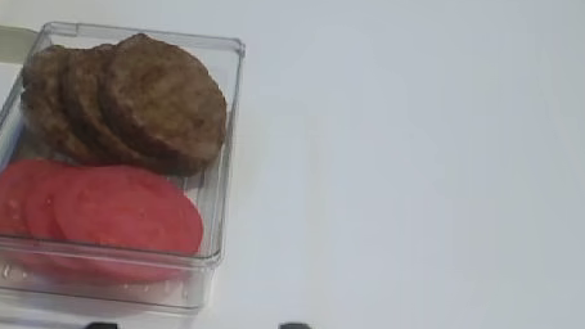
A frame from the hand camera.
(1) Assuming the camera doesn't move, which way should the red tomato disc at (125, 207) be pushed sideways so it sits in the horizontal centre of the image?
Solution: right
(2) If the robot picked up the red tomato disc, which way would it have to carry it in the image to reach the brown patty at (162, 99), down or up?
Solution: up
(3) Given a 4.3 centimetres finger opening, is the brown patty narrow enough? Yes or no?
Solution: No.
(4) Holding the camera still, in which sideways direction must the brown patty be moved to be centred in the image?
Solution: right
